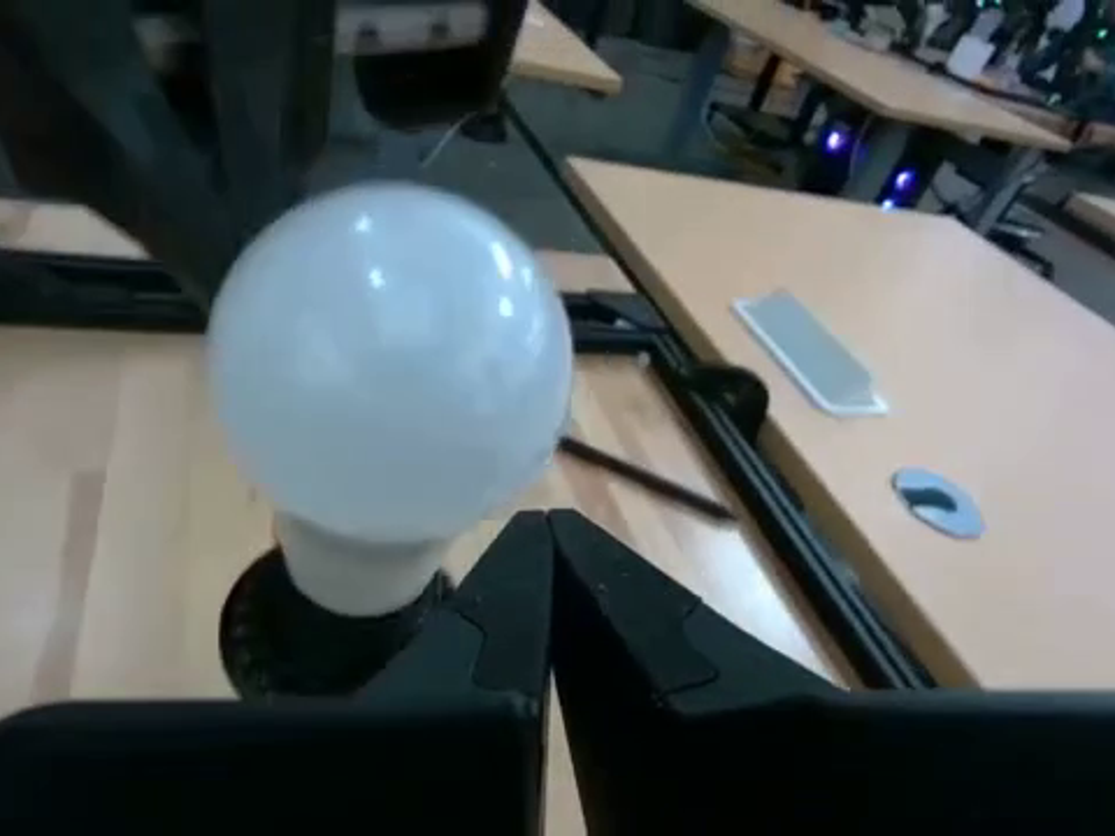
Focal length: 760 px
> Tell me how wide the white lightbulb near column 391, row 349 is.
0.053 meters
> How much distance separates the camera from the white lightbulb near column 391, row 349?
0.099 meters
